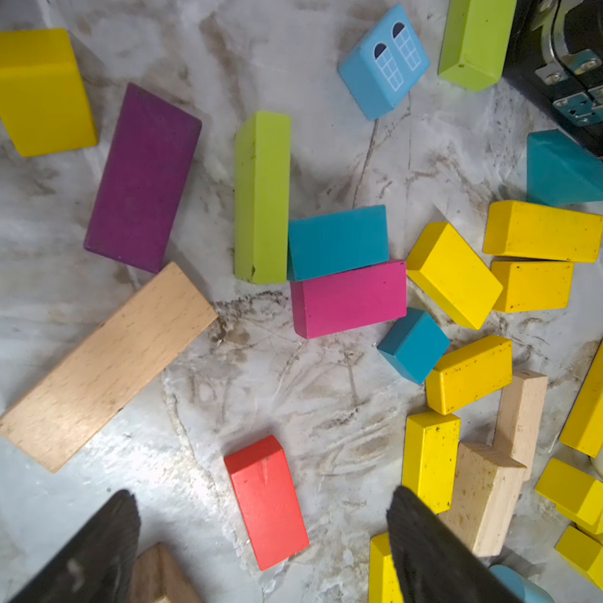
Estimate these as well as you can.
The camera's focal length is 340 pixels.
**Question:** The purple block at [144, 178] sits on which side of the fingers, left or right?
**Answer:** Left.

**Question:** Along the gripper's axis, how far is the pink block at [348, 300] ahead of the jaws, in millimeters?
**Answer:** 90 millimeters.

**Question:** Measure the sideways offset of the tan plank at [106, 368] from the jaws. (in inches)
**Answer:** Left: 2.5 inches.

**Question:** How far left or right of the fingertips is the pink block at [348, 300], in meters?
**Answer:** Right: 0.042 meters.

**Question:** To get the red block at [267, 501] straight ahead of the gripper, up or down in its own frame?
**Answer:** For pointing at the red block at [267, 501], the required vertical shift in the gripper's frame is down.

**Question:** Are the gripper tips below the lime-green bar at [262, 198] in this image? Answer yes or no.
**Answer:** Yes.

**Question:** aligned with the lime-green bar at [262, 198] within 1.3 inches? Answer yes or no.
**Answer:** No.

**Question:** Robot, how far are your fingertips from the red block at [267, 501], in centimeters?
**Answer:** 8.4 centimeters.

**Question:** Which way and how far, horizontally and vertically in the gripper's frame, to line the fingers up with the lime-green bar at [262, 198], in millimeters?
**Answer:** Left: 1 millimeter, up: 66 millimeters.

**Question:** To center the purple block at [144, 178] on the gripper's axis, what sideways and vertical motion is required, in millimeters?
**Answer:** Shift 45 millimeters to the left and 73 millimeters up.

